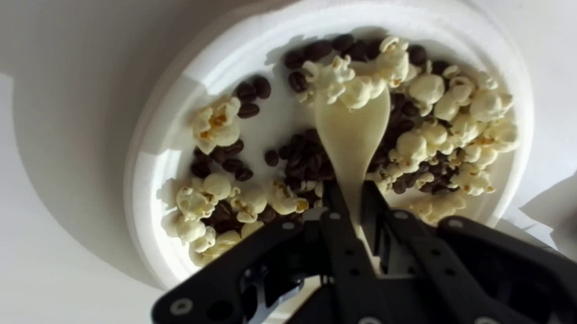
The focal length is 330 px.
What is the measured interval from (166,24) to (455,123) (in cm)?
14.7

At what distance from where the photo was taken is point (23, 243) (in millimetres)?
174

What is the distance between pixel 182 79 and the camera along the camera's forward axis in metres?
0.140

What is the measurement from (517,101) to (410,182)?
68 millimetres

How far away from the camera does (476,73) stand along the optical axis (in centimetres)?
16.3

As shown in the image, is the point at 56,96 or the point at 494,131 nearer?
the point at 56,96

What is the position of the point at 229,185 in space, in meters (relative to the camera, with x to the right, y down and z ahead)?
(-0.031, 0.011, 0.170)

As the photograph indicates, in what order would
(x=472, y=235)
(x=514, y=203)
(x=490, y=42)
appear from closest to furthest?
(x=472, y=235) < (x=490, y=42) < (x=514, y=203)

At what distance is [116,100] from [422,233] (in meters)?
0.138

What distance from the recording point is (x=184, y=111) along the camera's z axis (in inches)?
5.69

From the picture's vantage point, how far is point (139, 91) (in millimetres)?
147

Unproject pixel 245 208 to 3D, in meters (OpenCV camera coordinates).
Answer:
(-0.024, 0.024, 0.178)

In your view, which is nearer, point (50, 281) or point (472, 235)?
point (472, 235)

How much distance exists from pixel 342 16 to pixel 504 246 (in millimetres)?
107

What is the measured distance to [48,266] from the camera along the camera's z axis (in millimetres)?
184

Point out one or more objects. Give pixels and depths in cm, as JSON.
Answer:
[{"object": "white spoon", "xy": [353, 130], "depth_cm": 15.4}]

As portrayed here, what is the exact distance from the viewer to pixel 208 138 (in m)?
0.148

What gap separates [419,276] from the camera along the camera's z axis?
93 mm
